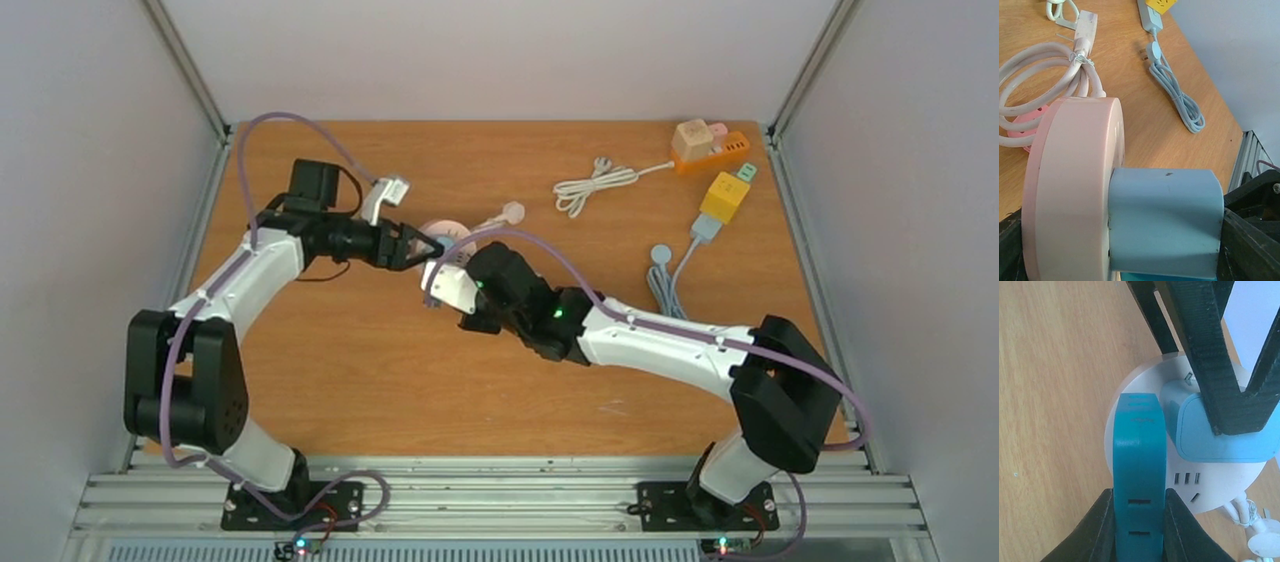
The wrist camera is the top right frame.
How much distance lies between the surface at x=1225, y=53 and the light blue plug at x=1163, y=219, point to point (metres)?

About 0.712 m apart.

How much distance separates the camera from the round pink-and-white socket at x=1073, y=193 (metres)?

It's 0.075 m away.

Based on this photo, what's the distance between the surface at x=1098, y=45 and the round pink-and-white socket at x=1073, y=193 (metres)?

0.367 m

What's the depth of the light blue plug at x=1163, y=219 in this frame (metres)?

0.084 m or so.

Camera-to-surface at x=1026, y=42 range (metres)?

About 0.290 m from the camera.

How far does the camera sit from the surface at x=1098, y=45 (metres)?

About 0.389 m.

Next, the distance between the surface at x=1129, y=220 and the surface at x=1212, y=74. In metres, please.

Just about 0.729 m.

